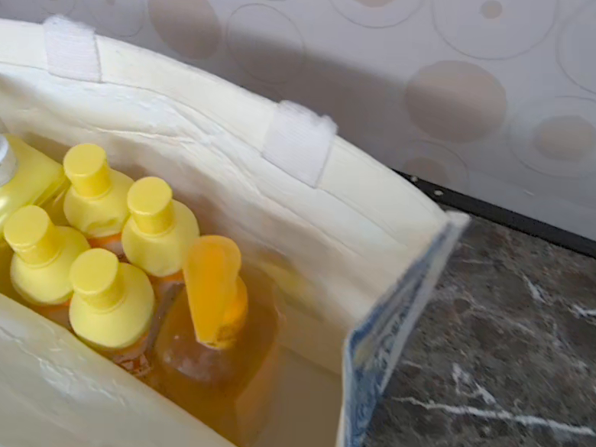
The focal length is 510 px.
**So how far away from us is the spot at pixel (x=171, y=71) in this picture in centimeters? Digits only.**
29.5

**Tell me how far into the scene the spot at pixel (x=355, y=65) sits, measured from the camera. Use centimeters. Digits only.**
57.9

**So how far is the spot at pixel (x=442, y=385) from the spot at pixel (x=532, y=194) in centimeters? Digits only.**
24.4

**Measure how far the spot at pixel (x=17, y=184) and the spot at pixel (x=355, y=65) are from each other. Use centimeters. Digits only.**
38.3

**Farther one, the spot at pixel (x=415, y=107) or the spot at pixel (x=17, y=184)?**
spot at pixel (x=415, y=107)

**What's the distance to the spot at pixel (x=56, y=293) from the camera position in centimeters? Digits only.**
31.9

